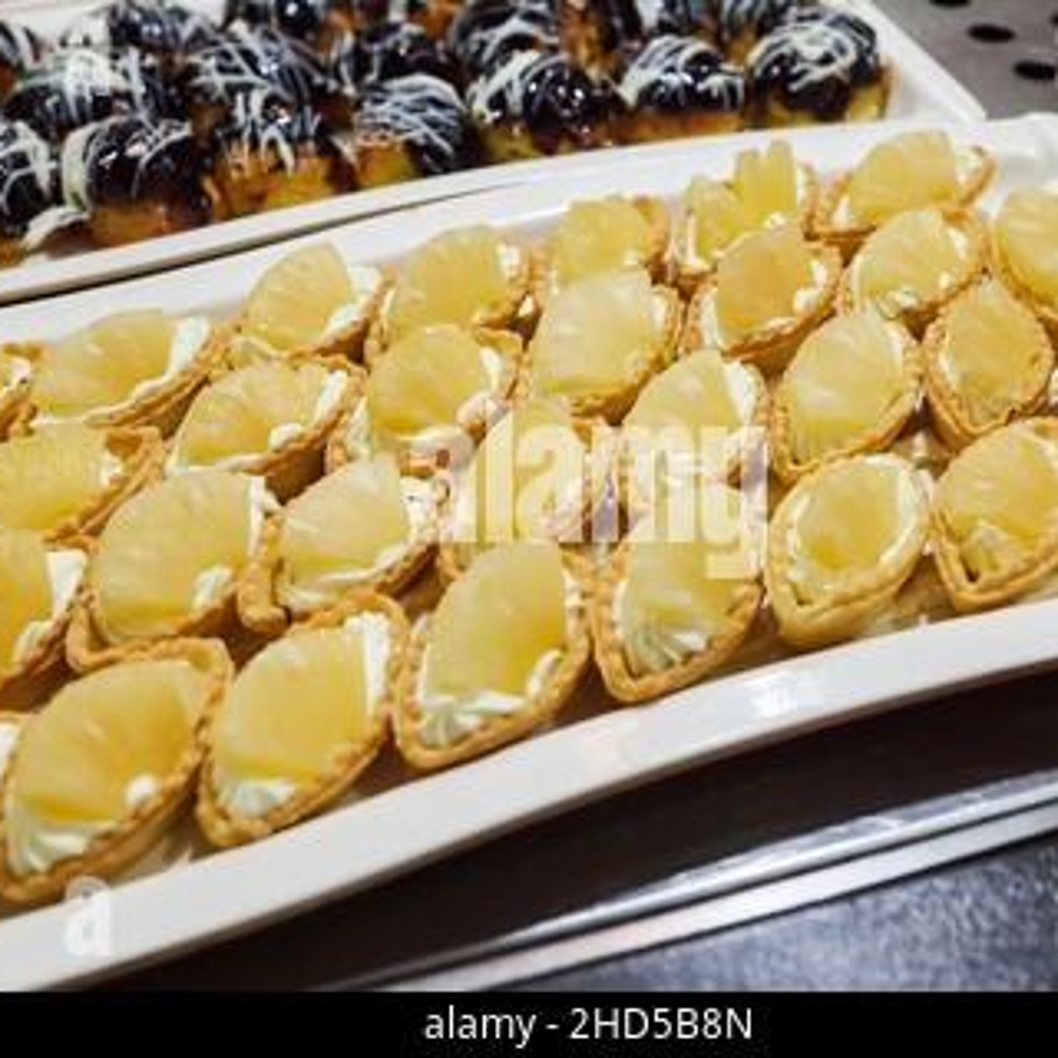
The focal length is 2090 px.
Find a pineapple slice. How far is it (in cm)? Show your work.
Position in the image: (104, 745)
Edge pixels: (11, 821), (196, 669)
Apparent span = √((196 - 11)² + (821 - 669)²) = 239 px
Physical span ≈ 5.2 cm
Depth = focal length · physical span / apparent span = 2090 · 5.2 / 239 = 45.5 cm
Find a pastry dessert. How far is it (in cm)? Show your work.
Position in the image: (104, 768)
Edge pixels: (1, 894), (213, 643)
Apparent span = √((213 - 1)² + (894 - 643)²) = 329 px
Physical span ≈ 7.1 cm
Depth = focal length · physical span / apparent span = 2090 · 7.1 / 329 = 45.1 cm
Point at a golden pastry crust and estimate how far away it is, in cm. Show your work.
Position in the image: (143, 814)
Edge pixels: (38, 900), (229, 659)
Apparent span = √((229 - 38)² + (900 - 659)²) = 308 px
Physical span ≈ 6.6 cm
Depth = focal length · physical span / apparent span = 2090 · 6.6 / 308 = 44.8 cm
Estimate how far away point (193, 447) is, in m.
0.544
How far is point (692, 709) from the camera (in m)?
0.459
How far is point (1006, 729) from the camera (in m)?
0.473
